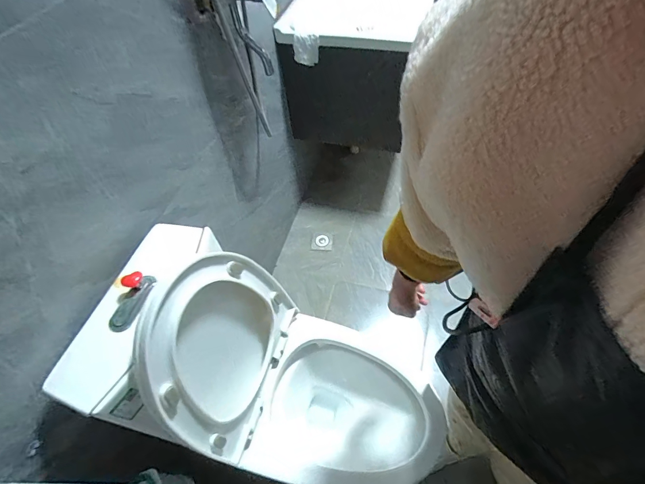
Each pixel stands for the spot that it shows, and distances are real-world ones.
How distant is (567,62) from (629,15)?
23 millimetres

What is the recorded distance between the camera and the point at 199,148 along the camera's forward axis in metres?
0.853

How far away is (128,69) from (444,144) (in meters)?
0.621

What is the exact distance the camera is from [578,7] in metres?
0.143

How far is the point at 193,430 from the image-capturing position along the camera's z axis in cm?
62.3

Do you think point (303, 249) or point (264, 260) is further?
point (303, 249)

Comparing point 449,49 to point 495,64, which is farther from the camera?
point 449,49

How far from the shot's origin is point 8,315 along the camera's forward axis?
50.0 centimetres

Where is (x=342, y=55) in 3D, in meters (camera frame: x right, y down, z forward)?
(0.065, -0.611, 1.143)

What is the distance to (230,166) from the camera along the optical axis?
1008 millimetres

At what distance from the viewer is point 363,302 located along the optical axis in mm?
1429

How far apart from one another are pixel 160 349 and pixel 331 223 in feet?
3.753

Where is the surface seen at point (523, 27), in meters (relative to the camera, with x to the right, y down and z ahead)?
(0.091, -0.097, 0.158)

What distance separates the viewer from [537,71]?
159 millimetres

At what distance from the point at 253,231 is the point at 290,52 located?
24.11 inches

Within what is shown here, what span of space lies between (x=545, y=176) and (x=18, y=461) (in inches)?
31.66

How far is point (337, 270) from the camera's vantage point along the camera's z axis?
151.6cm

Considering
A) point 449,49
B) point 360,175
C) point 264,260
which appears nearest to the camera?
point 449,49

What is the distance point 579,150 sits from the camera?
168 mm

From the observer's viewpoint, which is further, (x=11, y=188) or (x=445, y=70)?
(x=11, y=188)

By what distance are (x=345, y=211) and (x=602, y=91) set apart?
60.07 inches

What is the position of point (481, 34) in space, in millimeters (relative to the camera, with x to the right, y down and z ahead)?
(80, -104, 175)

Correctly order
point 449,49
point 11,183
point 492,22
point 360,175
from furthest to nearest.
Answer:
point 360,175 > point 11,183 > point 449,49 > point 492,22
